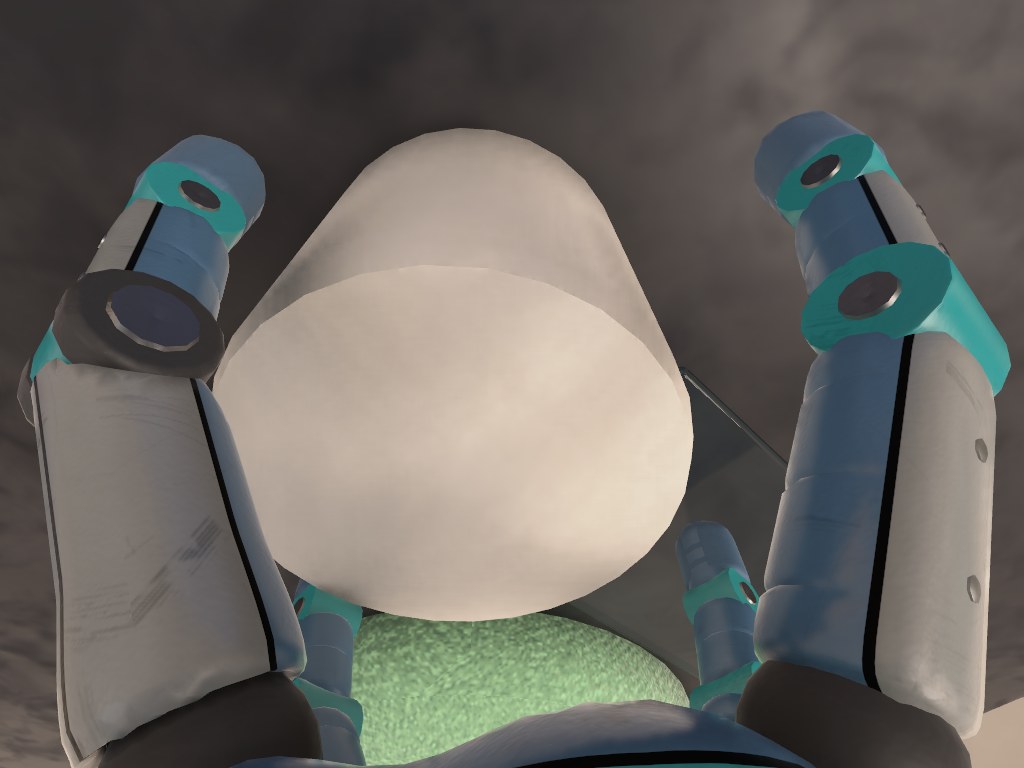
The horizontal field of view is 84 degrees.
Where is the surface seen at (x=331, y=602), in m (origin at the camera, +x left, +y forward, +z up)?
(0.043, 0.134, -0.052)

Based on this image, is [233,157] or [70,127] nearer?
[233,157]

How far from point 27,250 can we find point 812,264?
0.751 ft

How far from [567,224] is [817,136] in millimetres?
47

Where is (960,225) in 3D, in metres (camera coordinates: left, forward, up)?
(-0.147, 0.185, 0.052)

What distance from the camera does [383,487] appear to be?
11.0 cm

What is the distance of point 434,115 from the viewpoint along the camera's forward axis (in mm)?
164

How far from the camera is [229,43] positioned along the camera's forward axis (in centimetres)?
15.3

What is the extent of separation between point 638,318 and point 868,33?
125mm

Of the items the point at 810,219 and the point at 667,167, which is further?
the point at 667,167

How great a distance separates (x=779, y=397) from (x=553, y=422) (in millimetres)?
157

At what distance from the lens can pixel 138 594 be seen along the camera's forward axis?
0.04 m

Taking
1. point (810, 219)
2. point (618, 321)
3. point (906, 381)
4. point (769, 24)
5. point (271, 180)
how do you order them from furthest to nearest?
point (271, 180) > point (769, 24) > point (618, 321) > point (810, 219) > point (906, 381)

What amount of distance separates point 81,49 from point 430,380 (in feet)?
0.49

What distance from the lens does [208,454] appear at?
53 millimetres

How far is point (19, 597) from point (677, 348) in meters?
0.35

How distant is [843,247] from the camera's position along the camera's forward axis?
0.07m

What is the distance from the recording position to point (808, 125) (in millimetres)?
87

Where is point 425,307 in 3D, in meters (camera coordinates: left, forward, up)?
(0.014, 0.091, 0.012)

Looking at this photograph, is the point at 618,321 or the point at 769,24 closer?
the point at 618,321

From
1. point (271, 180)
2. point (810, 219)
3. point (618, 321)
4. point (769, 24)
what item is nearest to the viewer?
point (810, 219)

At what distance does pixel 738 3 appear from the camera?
14.9cm

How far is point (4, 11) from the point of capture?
148 mm
